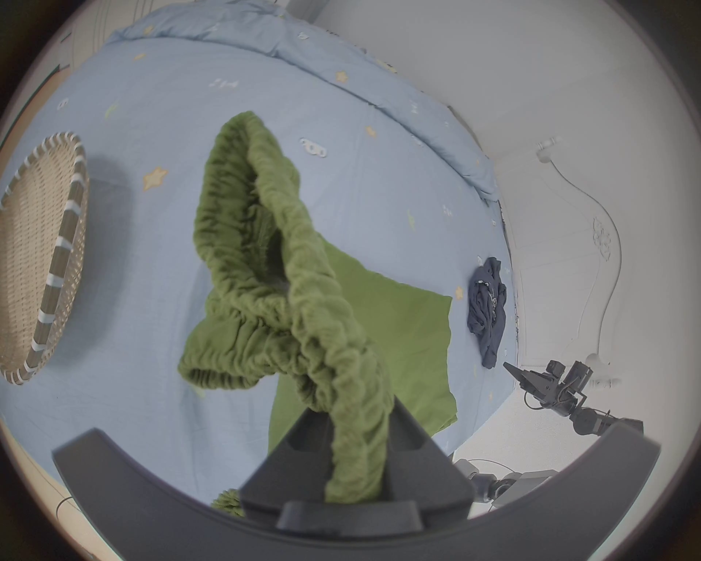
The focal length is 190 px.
**What distance separates pixel (512,355) from the camera? Round it.**
27 inches

**Compute the depth of pixel (382,176) in camera coordinates. Round it.**
14 inches

**So how far away from us is pixel (236,428) in this picture? Round it.**
6 inches

**Check if pixel (481,168) is closer to camera than pixel (200,145). Yes or no?**
no

**Estimate, in the real 3D scene, the distance from pixel (236,428) to pixel (481,168). Round it.**
41 inches

**How much distance separates the camera from pixel (229,405)? Round it.**
6 inches

**How far apart are pixel (179,254) and pixel (382,176) in real space, point to point? Round it.**
14 inches

